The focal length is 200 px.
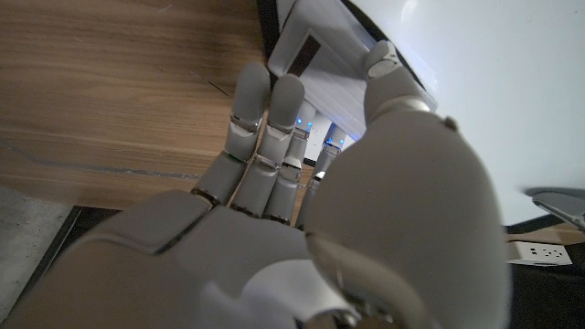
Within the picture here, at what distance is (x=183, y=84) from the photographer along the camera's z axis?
198 millimetres

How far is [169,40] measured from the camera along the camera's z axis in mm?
164

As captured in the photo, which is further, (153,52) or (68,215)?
(68,215)

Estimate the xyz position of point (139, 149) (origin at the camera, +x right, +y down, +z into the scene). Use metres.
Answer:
(-0.234, -0.031, 0.304)

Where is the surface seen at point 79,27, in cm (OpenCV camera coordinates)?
(-17.5, -10.8, 16.4)

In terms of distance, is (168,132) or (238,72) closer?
(238,72)

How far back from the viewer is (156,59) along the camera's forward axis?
0.180 m

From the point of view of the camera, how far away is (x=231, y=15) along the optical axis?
14.5cm

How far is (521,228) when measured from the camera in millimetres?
374

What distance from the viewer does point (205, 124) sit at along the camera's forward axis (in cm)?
24.1

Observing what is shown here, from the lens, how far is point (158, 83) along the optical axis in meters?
0.200

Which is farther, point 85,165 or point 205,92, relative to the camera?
point 85,165

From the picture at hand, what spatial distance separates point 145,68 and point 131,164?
0.226 m

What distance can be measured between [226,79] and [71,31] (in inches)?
4.95

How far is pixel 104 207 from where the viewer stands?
0.586 metres

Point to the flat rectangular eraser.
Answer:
(314, 50)

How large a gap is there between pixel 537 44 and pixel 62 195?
87.9 centimetres

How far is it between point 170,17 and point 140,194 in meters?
0.431
